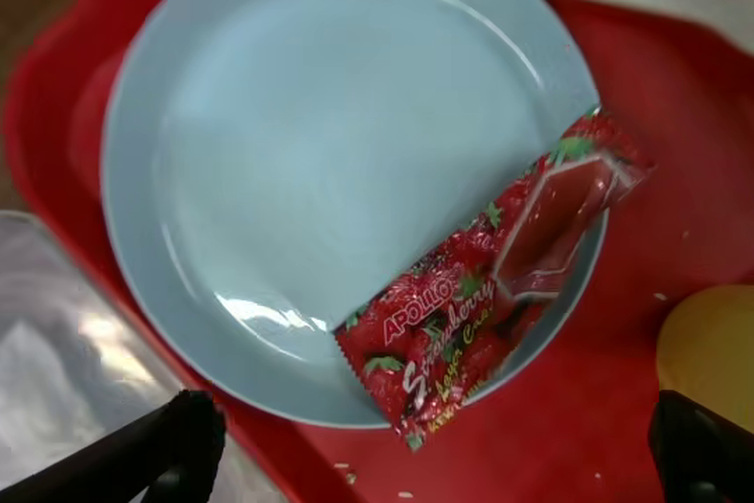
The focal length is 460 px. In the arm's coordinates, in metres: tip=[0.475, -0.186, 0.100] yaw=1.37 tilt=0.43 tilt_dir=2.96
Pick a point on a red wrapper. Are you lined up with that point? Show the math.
Red wrapper: pixel (493, 285)
Going straight down, the gripper lands at: (435, 336)
Gap right in the picture ≈ 0.022 m
Gap up in the picture ≈ 0.020 m
Picture right, in the arm's axes = (cos(yaw), sin(yaw)) = (cos(1.37), sin(1.37)) = (0.199, 0.980)
Picture up, in the arm's axes = (-sin(yaw), cos(yaw)) = (-0.980, 0.199)
Move = gap right × picture right + gap up × picture up = 0.022 × (0.199, 0.980) + 0.020 × (-0.980, 0.199) = (-0.015, 0.026) m
New position = tip + move = (0.475, -0.186) + (-0.015, 0.026) = (0.460, -0.160) m
Distance to move = √((-0.015)² + 0.026²) = 0.030 m
Lined up (within 0.02 m)? 0.030 ≥ 0.02, so no
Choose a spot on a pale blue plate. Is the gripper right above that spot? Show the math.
Pale blue plate: pixel (310, 166)
Going straight down, the gripper lands at: (435, 336)
Gap right in the picture ≈ -0.053 m
Gap up in the picture ≈ 0.067 m
Picture right, in the arm's axes = (cos(yaw), sin(yaw)) = (cos(1.37), sin(1.37)) = (0.199, 0.980)
Picture up, in the arm's axes = (-sin(yaw), cos(yaw)) = (-0.980, 0.199)
Move = gap right × picture right + gap up × picture up = -0.053 × (0.199, 0.980) + 0.067 × (-0.980, 0.199) = (-0.076, -0.039) m
New position = tip + move = (0.475, -0.186) + (-0.076, -0.039) = (0.399, -0.225) m
Distance to move = √((-0.076)² + (-0.039)²) = 0.085 m
Lined up (within 0.02 m)? 0.085 ≥ 0.02, so no
